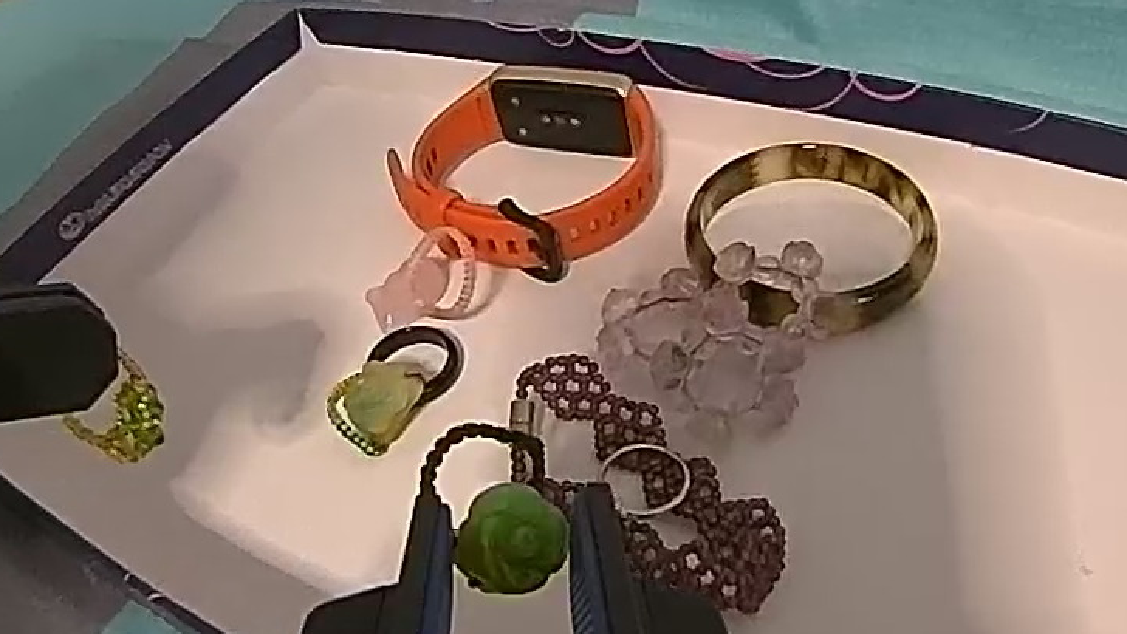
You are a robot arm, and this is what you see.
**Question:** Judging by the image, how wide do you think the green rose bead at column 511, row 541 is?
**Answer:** 0.6 inches

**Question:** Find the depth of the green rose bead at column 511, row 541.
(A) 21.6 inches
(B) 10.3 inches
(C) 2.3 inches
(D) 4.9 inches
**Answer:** D

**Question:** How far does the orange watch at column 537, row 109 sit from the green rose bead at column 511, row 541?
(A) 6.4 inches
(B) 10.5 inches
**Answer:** A

